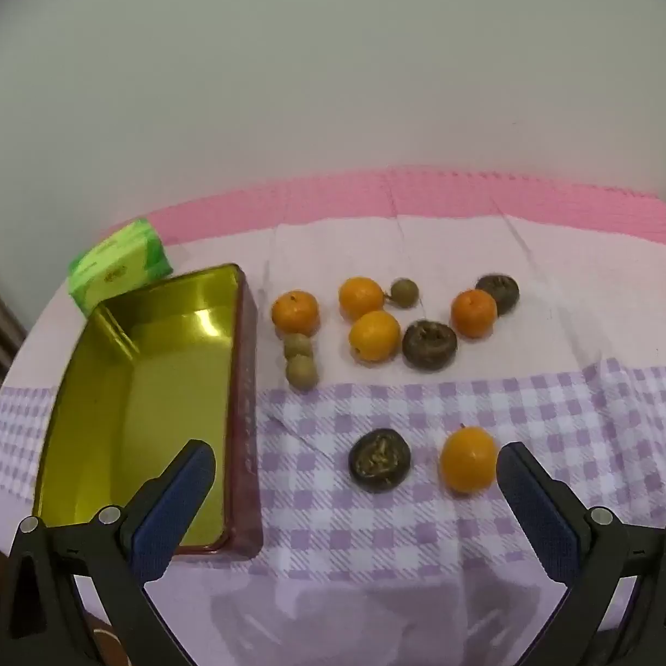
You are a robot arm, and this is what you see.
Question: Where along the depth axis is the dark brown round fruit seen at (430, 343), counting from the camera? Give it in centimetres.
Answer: 24.1

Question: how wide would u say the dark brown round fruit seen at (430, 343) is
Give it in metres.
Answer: 0.041

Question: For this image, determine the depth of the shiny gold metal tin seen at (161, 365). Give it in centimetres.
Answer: 27.2

